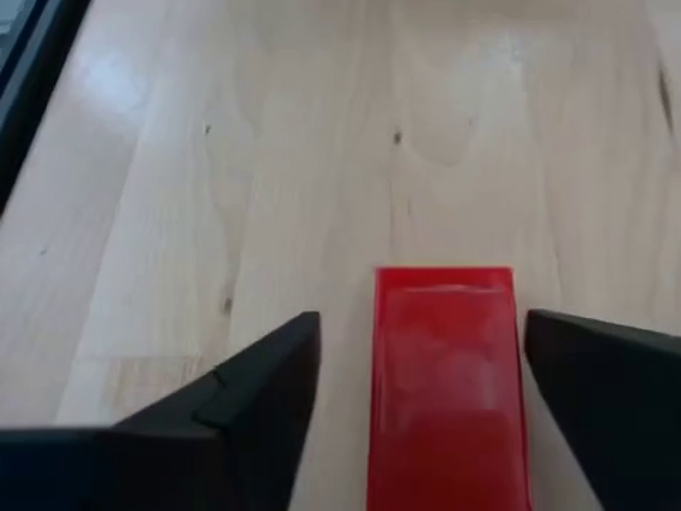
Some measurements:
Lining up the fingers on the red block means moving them 3 mm right and 6 mm down.
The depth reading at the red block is 103 mm.
